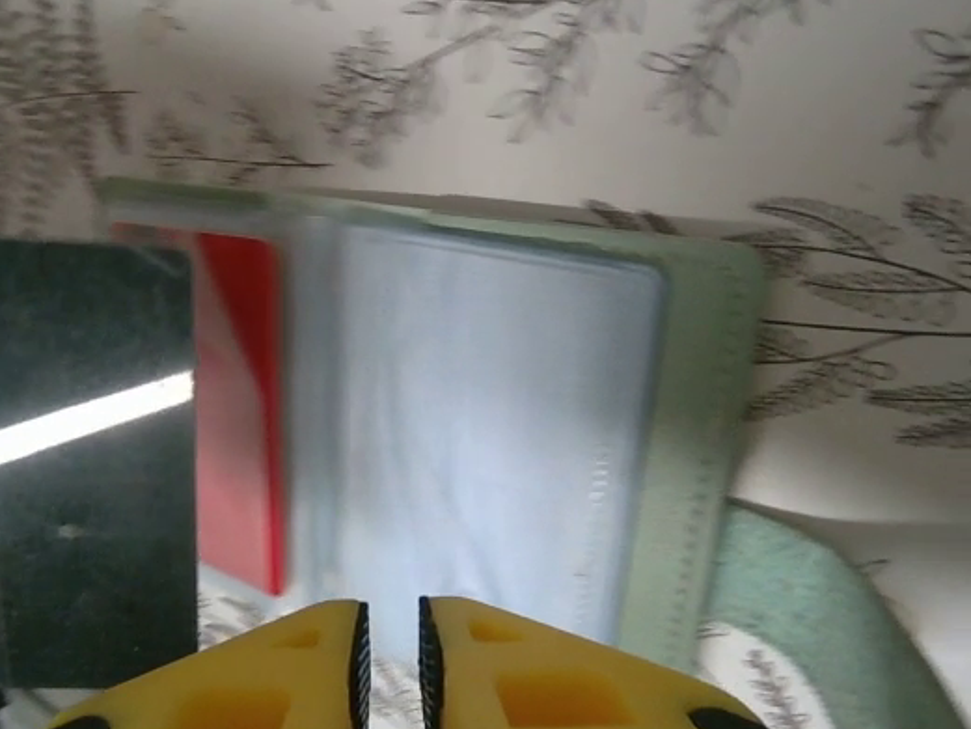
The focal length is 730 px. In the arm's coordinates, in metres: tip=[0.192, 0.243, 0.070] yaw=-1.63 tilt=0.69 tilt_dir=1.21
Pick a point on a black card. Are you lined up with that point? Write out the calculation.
Black card: pixel (38, 467)
Going straight down, the gripper lands at: (562, 495)
Offset right in the image ≈ -0.067 m
Offset up in the image ≈ 0.009 m
Image right, in the arm's axes = (cos(yaw), sin(yaw)) = (cos(-1.63), sin(-1.63)) = (-0.059, -0.998)
Image up, in the arm's axes = (-sin(yaw), cos(yaw)) = (0.998, -0.059)
Move = offset right · image right + offset up · image up = -0.067 · (-0.059, -0.998) + 0.009 · (0.998, -0.059) = (0.013, 0.066) m
New position = tip + move = (0.192, 0.243) + (0.013, 0.066) = (0.205, 0.309) m
Distance to move = √(0.013² + 0.066²) = 0.067 m
Lined up (within 0.02 m)? 0.067 ≥ 0.02, so no
